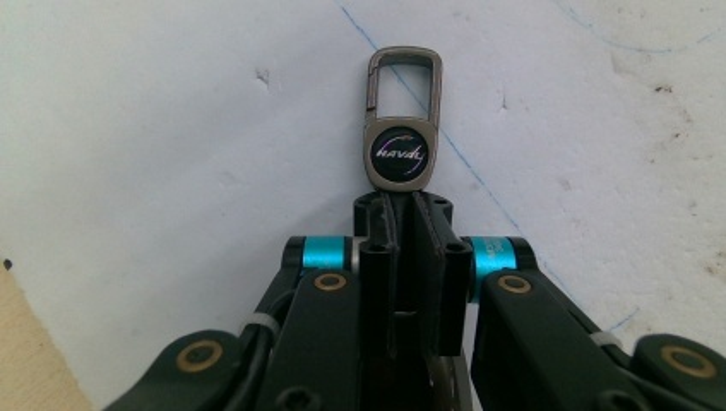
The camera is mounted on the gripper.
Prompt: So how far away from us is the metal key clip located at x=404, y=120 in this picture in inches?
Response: 3.4 in

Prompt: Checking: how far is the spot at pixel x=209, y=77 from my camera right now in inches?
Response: 4.5 in

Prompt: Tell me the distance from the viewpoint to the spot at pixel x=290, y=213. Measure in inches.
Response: 4.4 in

